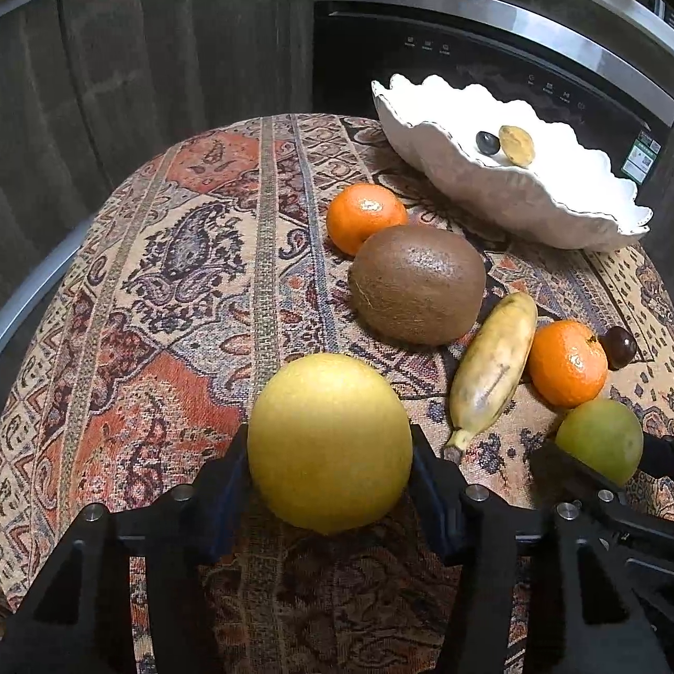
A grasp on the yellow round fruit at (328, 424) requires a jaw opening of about 5.0cm.
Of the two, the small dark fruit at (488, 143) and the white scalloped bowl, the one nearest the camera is the white scalloped bowl.
